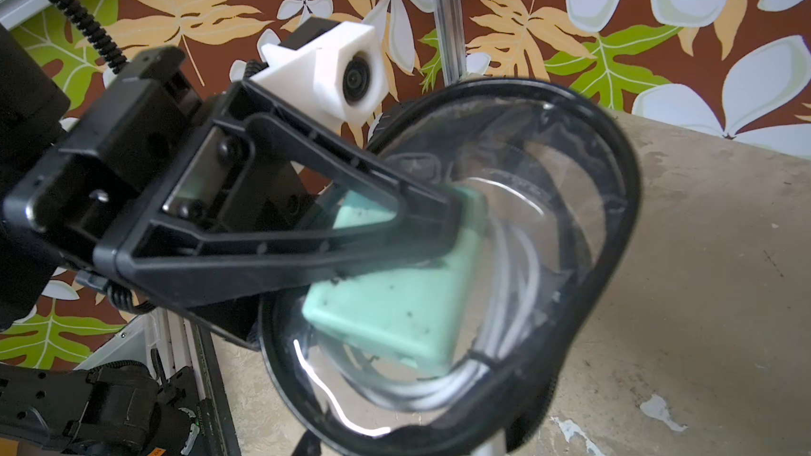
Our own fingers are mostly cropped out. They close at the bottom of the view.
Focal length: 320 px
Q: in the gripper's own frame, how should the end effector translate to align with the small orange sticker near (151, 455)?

10.0 inches left, 10.8 inches down

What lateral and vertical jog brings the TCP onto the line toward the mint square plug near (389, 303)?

0.3 inches right, 1.8 inches up

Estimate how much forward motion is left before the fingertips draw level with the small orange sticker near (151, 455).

7.3 inches

